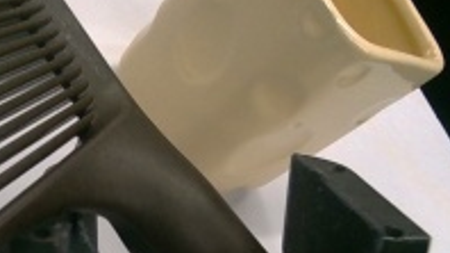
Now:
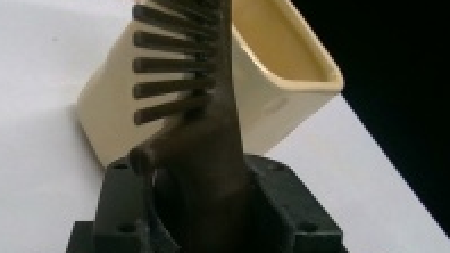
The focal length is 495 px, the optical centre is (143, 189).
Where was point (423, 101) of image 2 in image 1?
out of view
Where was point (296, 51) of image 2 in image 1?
[388, 19]
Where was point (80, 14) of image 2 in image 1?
out of view
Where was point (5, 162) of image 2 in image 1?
hidden
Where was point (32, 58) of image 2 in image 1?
[79, 10]
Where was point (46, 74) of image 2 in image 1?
[92, 29]
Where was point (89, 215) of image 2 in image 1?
hidden
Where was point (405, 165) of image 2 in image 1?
out of view
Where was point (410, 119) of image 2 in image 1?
out of view
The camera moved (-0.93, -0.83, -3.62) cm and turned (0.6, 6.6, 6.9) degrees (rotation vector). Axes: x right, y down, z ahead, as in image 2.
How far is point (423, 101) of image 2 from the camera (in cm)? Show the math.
In image 1: out of view, so can't triangulate
Depth by eye ≈ 106.5 cm
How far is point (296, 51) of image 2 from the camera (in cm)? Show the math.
In image 1: (388, 19)
Lens distortion: small
Corrected for the turn = (388, 19) rotated by (-0.6, -6.6, -6.9) degrees = (300, 9)
Disparity in y = 9 - 51 = -42 px
Pixels from centre = 9 - 189 = -180 px
Depth = (focal length * move down - pixels from centre * move ahead) / disparity = (495 * (-0.83) - (-180) * (-3.62)) / (-42) = (-410.85 - 651.6) / (-42) = -1062.45 / (-42) = 25.3 cm
